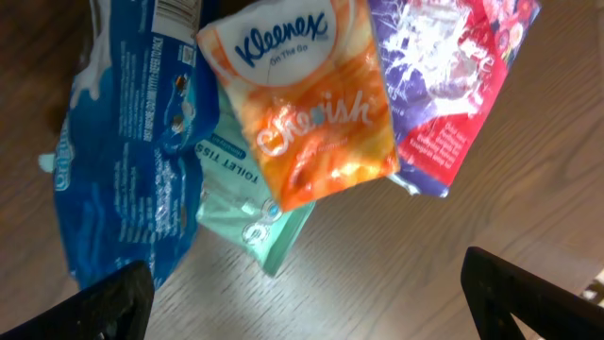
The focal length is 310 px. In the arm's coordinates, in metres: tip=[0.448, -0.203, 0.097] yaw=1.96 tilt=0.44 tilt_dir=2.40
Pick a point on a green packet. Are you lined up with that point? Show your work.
Green packet: pixel (240, 212)
Spot straight below the gripper: (244, 203)
Offset right in the picture ≈ -0.003 m
Offset up in the picture ≈ -0.005 m
Picture right, in the arm's axes = (cos(yaw), sin(yaw)) = (cos(1.96), sin(1.96)) = (-0.379, 0.925)
Picture up, in the arm's axes = (-sin(yaw), cos(yaw)) = (-0.925, -0.379)
Move = offset right × picture right + offset up × picture up = -0.003 × (-0.379, 0.925) + (-0.005) × (-0.925, -0.379) = (0.006, -0.001) m
Goal = tip + move = (0.448, -0.203) + (0.006, -0.001) = (0.454, -0.204) m
Distance to move = √(0.006² + (-0.001)²) = 0.006 m
Lined up (within 0.02 m)? 0.006 < 0.02, so yes
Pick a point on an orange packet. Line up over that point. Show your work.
Orange packet: pixel (290, 53)
Spot straight below the gripper: (244, 203)
Offset right in the picture ≈ 0.009 m
Offset up in the picture ≈ 0.070 m
Picture right, in the arm's axes = (cos(yaw), sin(yaw)) = (cos(1.96), sin(1.96)) = (-0.379, 0.925)
Picture up, in the arm's axes = (-sin(yaw), cos(yaw)) = (-0.925, -0.379)
Move = offset right × picture right + offset up × picture up = 0.009 × (-0.379, 0.925) + 0.070 × (-0.925, -0.379) = (-0.068, -0.018) m
Goal = tip + move = (0.448, -0.203) + (-0.068, -0.018) = (0.380, -0.221) m
Distance to move = √((-0.068)² + (-0.018)²) = 0.070 m
Lined up before moving (within 0.02 m)? 0.070 ≥ 0.02, so no
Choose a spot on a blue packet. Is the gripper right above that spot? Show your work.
Blue packet: pixel (143, 111)
Spot straight below the gripper: (244, 203)
Offset right in the picture ≈ -0.041 m
Offset up in the picture ≈ 0.049 m
Picture right, in the arm's axes = (cos(yaw), sin(yaw)) = (cos(1.96), sin(1.96)) = (-0.379, 0.925)
Picture up, in the arm's axes = (-sin(yaw), cos(yaw)) = (-0.925, -0.379)
Move = offset right × picture right + offset up × picture up = -0.041 × (-0.379, 0.925) + 0.049 × (-0.925, -0.379) = (-0.030, -0.056) m
Goal = tip + move = (0.448, -0.203) + (-0.030, -0.056) = (0.418, -0.259) m
Distance to move = √((-0.030)² + (-0.056)²) = 0.064 m
Lined up (within 0.02 m)? 0.064 ≥ 0.02, so no
